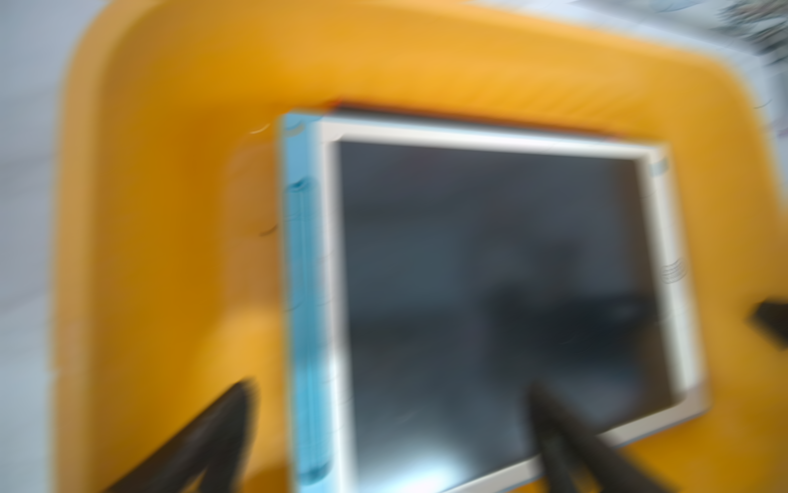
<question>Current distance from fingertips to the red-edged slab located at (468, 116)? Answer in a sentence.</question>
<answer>Distance from the claw tips to the red-edged slab located at (468, 116) is estimated at 15.6 cm.</answer>
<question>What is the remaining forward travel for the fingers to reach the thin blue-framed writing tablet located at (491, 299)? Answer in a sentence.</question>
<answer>For the fingertips to be even with the thin blue-framed writing tablet located at (491, 299), the arm must advance 6.2 cm.</answer>
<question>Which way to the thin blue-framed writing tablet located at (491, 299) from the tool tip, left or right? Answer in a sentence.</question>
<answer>Relative to the end effector, the thin blue-framed writing tablet located at (491, 299) falls on the right.</answer>
